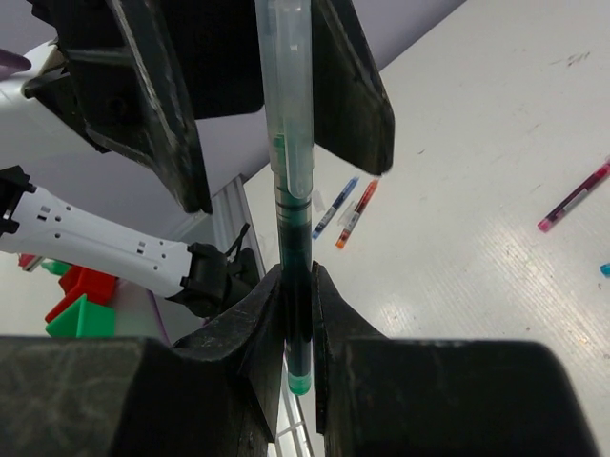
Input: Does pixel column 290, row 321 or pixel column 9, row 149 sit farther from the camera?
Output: pixel column 9, row 149
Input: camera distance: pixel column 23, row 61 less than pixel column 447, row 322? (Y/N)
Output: Y
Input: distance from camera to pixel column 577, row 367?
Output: 334 millimetres
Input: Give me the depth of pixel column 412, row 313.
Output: 446 millimetres
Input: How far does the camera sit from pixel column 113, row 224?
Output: 445 millimetres
